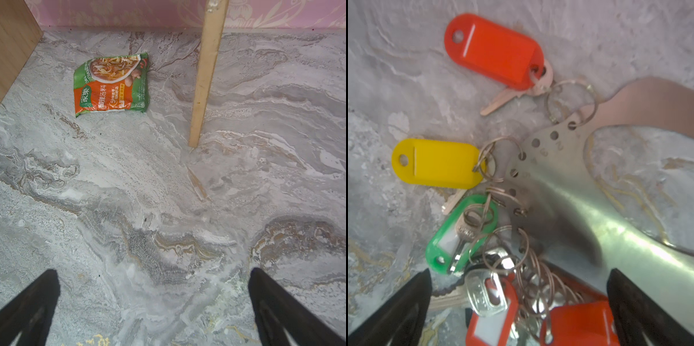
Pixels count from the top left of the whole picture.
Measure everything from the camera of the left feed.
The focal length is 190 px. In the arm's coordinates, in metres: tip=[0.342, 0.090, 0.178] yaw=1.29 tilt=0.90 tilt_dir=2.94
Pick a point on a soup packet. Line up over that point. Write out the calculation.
Soup packet: at (111, 85)
Spot straight below the gripper: (164, 270)
Error right in the image ≈ -0.081 m
Error up in the image ≈ 0.277 m
Image right, in the arm's axes = (cos(yaw), sin(yaw)) = (cos(1.29), sin(1.29)) = (0.277, 0.961)
Image up, in the arm's axes = (-sin(yaw), cos(yaw)) = (-0.961, 0.277)
Move = error right * image right + error up * image up = -0.081 * (0.277, 0.961) + 0.277 * (-0.961, 0.277) = (-0.289, -0.001) m
Target = tip + move = (0.342, 0.090) + (-0.289, -0.001) = (0.053, 0.089) m
Distance to move = sqrt((-0.289)^2 + (-0.001)^2) = 0.289 m
Already lined up (within 0.02 m)? 0.289 >= 0.02, so no
